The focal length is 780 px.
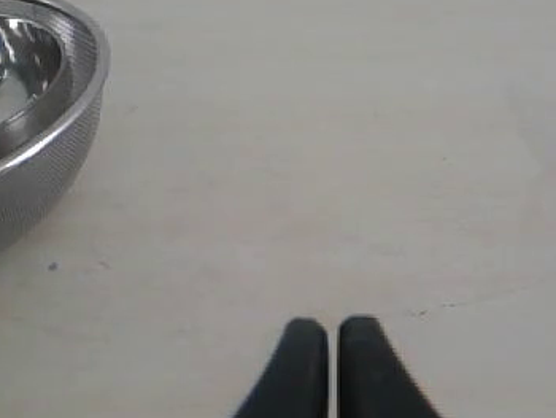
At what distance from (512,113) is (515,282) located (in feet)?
0.46

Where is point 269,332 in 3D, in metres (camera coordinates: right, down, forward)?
(-0.003, 0.053, 0.339)

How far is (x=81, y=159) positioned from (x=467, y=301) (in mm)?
192

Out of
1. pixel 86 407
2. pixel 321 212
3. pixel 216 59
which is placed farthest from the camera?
pixel 216 59

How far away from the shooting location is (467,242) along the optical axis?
0.37m

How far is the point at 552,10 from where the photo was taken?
0.55 meters

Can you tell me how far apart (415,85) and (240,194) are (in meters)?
0.15

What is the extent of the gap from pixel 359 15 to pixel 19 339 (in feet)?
1.12

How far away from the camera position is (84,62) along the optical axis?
394 mm

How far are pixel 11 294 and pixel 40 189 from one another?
0.175ft

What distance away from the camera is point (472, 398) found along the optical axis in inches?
11.97

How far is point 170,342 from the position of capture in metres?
0.34

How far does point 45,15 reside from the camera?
0.43 meters

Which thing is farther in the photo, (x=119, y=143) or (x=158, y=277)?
(x=119, y=143)

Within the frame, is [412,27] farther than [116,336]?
Yes

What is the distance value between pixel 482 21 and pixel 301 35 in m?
0.13

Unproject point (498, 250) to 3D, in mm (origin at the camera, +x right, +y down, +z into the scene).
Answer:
(104, 20, 366)

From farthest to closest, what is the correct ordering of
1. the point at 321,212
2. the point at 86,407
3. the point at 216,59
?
the point at 216,59 > the point at 321,212 > the point at 86,407

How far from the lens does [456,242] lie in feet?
1.22

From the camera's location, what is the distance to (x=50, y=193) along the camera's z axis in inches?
14.40

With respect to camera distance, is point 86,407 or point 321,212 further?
point 321,212

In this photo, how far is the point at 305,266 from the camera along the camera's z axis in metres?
0.37

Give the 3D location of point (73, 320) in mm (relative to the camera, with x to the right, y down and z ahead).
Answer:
(-89, 48, 356)
